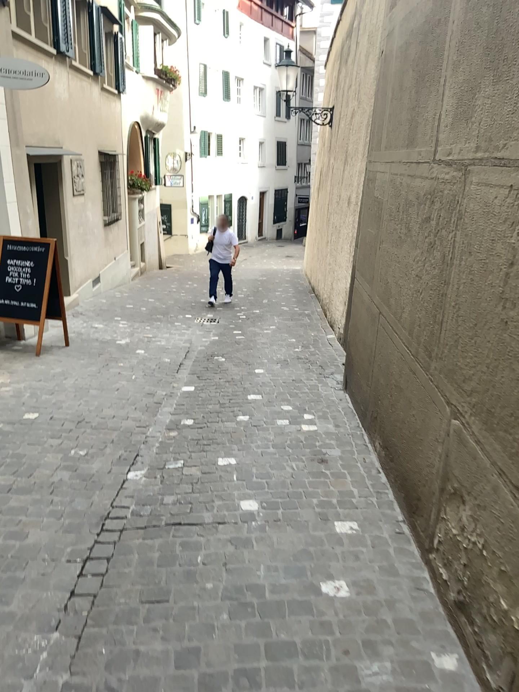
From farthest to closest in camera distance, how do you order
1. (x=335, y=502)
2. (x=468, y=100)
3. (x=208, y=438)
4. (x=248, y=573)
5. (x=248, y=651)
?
(x=208, y=438) → (x=335, y=502) → (x=248, y=573) → (x=468, y=100) → (x=248, y=651)

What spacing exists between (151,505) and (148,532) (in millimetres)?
250

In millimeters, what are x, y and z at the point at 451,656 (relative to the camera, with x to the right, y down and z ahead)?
(637, 1051, 1901)

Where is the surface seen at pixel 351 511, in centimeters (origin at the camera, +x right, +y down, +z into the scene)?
(46, 86, 286)

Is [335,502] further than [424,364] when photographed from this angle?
Yes

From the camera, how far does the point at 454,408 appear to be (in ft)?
7.09

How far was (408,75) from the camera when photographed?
3.27m

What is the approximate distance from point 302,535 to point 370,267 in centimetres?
218

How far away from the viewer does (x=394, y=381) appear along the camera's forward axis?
319 cm

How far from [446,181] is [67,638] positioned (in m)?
2.27

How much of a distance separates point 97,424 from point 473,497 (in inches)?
107

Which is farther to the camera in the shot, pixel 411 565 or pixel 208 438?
pixel 208 438

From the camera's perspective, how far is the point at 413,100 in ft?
10.2

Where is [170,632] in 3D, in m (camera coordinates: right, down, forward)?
(-0.31, 1.02, 2.00)

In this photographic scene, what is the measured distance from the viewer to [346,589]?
2256 mm

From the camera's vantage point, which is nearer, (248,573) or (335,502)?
(248,573)

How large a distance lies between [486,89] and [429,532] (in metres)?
1.70

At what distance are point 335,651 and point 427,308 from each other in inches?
57.6

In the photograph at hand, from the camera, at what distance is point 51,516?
274 cm

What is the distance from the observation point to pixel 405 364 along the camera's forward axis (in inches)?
117

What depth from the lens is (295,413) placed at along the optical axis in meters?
4.28

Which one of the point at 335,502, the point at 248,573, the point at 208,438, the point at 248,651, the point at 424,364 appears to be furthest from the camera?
the point at 208,438

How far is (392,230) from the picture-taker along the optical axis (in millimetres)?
3428
